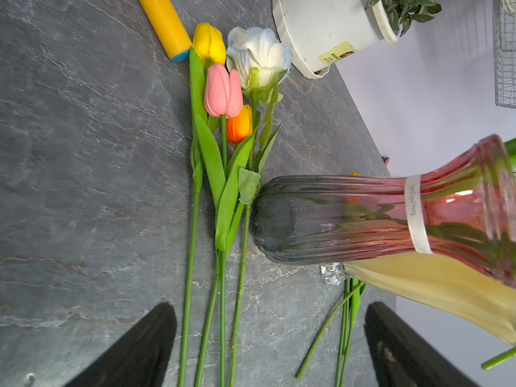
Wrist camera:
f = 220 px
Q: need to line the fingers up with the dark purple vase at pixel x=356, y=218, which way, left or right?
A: right
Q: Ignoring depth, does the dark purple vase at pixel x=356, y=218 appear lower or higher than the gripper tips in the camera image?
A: higher
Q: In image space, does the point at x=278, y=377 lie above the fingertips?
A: no
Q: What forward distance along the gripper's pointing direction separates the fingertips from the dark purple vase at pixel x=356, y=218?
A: 3.9 inches
